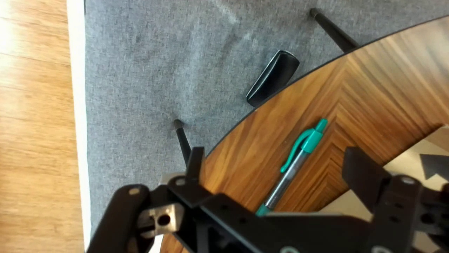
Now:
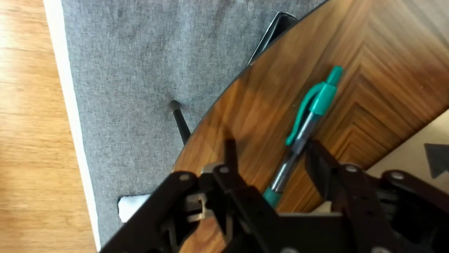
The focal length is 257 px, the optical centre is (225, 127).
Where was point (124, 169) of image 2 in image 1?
[124, 180]
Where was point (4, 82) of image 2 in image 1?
[14, 88]
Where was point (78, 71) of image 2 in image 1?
[92, 86]
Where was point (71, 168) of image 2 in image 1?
[67, 176]
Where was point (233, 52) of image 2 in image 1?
[236, 80]
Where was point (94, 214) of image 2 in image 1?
[88, 223]
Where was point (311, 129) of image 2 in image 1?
[300, 162]
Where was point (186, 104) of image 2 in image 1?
[189, 123]
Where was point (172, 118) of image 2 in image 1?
[174, 136]
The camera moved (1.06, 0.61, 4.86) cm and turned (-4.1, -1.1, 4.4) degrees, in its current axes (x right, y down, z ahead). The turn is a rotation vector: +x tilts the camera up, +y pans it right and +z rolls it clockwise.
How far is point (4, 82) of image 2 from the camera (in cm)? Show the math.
Same point in image 1: (14, 88)
Lens distortion: small
Without the rotation = (14, 88) rotated by (4.1, 1.1, -4.4) degrees = (17, 86)
Shift in x = 17 - 4 = 13 px
Pixels from centre = 17 - 225 = -208 px
Depth = (focal length × move right - pixels from centre × move ahead) / shift = (257 × 1.06 - (-208) × 4.86) / 13 = (272.42 - (-1010.88)) / 13 = 1283.3 / 13 = 98.7 cm
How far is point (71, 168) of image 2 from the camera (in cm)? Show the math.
Same point in image 1: (67, 176)
Lens distortion: small
Without the rotation = (67, 176) rotated by (4.1, 1.1, -4.4) degrees = (79, 168)
Shift in x = 79 - 71 = 8 px, too small to triangulate
Depth by eye ≈ 122.3 cm
